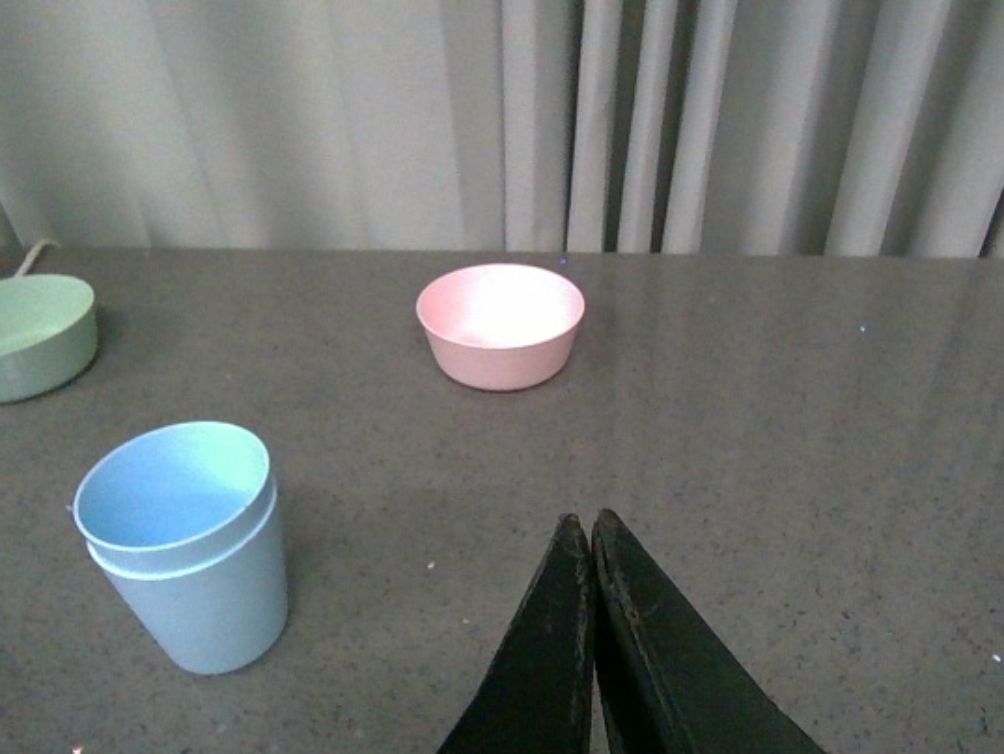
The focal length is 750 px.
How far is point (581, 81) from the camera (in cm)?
61.5
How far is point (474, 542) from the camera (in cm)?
40.7
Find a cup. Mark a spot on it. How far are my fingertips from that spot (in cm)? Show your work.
Where the fingertips would meet: at (585, 532), depth ≈ 10.0 cm
Cup: at (176, 510), depth ≈ 34.9 cm
Ahead = object depth - fingertip depth = 34.9 - 10.0 = 24.9 cm
Right of the fingertips ≈ -17.3 cm
Down from the fingertips ≈ 4.6 cm
Straight-line distance = √(ahead² + right² + down²) = √(24.9² + (-17.3)² + 4.6²) = 30.7 cm
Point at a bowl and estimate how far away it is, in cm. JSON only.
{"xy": [499, 320], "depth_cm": 59.3}
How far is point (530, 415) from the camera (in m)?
0.503
